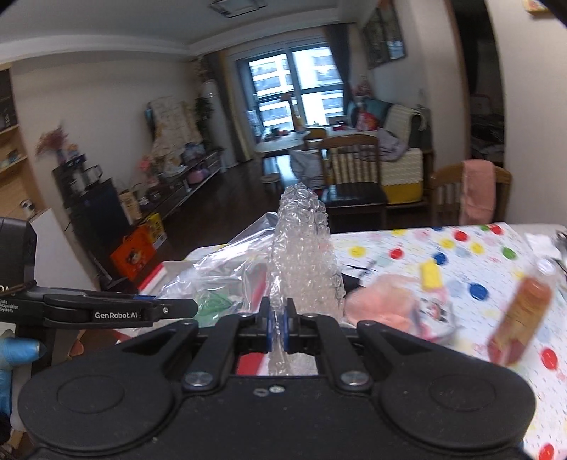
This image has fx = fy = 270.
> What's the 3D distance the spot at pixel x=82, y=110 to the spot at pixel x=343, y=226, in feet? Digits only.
9.0
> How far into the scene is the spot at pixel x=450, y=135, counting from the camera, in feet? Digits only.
5.2
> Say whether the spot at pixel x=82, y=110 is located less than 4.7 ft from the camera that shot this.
Nope.
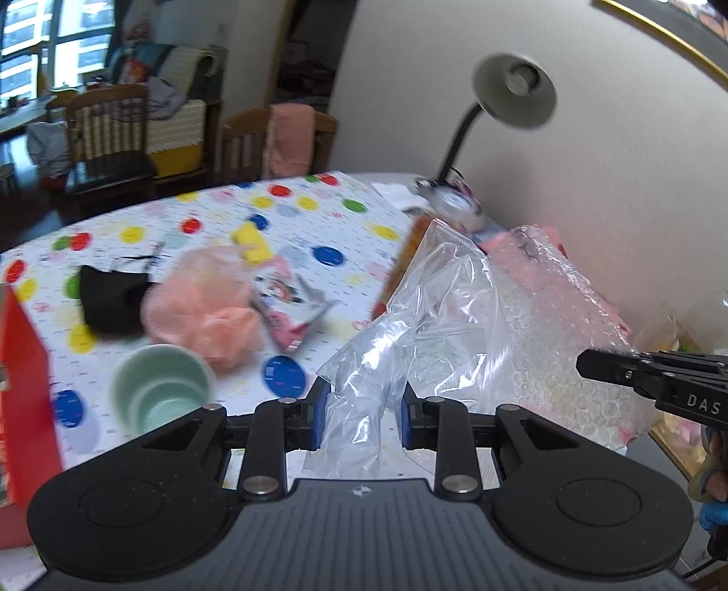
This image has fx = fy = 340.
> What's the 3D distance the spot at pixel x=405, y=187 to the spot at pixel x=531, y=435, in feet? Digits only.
2.4
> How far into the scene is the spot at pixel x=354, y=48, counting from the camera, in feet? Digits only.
2.9
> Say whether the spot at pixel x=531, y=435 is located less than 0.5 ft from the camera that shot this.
Yep.
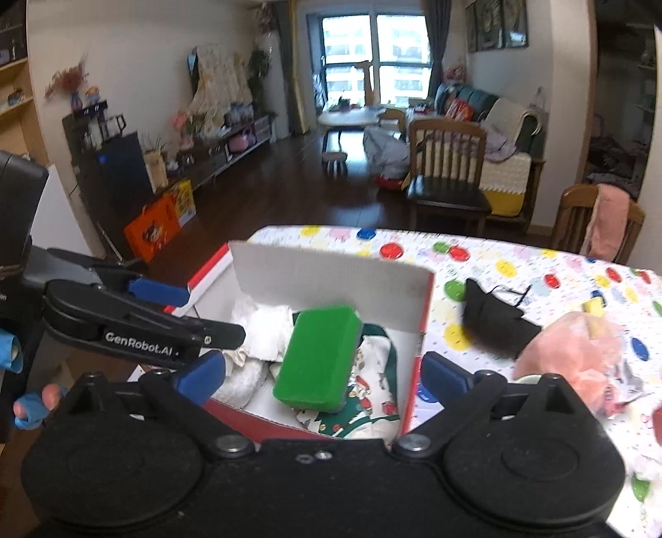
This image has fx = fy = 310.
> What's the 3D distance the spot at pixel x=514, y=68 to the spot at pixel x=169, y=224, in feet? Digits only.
9.9
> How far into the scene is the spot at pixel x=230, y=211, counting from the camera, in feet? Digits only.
7.9
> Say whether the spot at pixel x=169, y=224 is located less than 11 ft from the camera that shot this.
Yep.
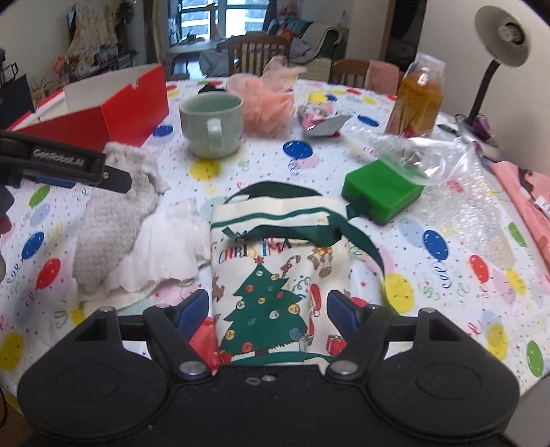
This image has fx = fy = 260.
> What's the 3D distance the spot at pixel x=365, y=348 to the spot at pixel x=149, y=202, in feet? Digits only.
0.8
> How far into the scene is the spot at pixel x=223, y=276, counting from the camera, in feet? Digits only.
0.6
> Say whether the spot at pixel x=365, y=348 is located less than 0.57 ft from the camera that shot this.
Yep.
